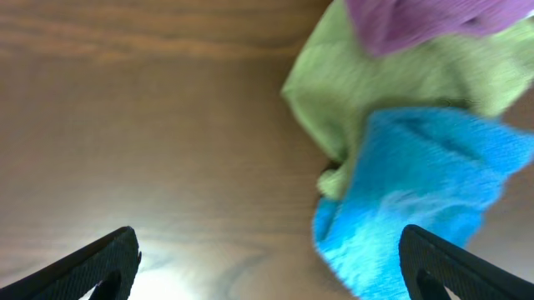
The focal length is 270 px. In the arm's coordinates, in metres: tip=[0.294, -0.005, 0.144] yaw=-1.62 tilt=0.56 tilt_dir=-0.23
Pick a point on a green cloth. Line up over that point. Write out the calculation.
Green cloth: pixel (465, 72)
Going straight down, the gripper lands at: (245, 207)
Error right in the image ≈ 0.162 m
Error up in the image ≈ 0.107 m
Image right, in the arm's axes = (cos(yaw), sin(yaw)) = (cos(-1.62), sin(-1.62)) = (-0.049, -0.999)
Image up, in the arm's axes = (-sin(yaw), cos(yaw)) = (0.999, -0.049)
Move = error right × image right + error up × image up = 0.162 × (-0.049, -0.999) + 0.107 × (0.999, -0.049) = (0.099, -0.167) m
New position = tip + move = (0.294, -0.005) + (0.099, -0.167) = (0.393, -0.172) m
Length of the move = √(0.099² + (-0.167)²) = 0.194 m
Lined up already (within 0.02 m)? 0.194 ≥ 0.02, so no
